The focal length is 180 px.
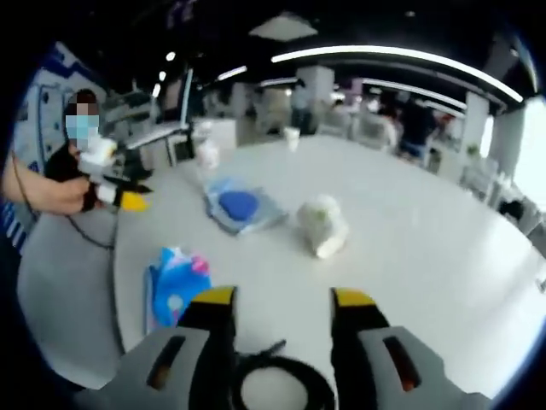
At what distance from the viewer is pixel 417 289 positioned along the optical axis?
202mm

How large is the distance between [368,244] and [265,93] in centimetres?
477.1

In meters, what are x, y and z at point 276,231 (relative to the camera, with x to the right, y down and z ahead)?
(-0.008, 0.041, 0.324)

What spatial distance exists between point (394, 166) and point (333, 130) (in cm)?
237.3

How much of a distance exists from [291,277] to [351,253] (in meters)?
0.112

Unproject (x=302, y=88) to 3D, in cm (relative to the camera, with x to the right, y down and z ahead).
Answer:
(42.5, -241.2, 305.3)

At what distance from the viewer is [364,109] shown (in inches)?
118.06

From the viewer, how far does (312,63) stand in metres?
3.616

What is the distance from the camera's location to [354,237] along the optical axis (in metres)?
0.310

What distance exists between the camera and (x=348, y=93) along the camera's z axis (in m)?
2.752

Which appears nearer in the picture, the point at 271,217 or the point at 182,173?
the point at 271,217

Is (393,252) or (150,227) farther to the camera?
(150,227)

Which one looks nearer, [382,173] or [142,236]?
[142,236]

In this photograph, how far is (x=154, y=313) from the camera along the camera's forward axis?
165mm

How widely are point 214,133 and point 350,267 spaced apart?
2.084 m

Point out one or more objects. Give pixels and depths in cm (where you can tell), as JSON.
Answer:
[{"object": "blue packet", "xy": [241, 205], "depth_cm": 36.7}, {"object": "black cable", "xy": [273, 376]}, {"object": "bright blue-pink wrapper", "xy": [177, 282], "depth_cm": 19.3}]

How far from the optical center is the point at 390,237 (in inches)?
12.13

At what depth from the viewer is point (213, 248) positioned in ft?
0.922
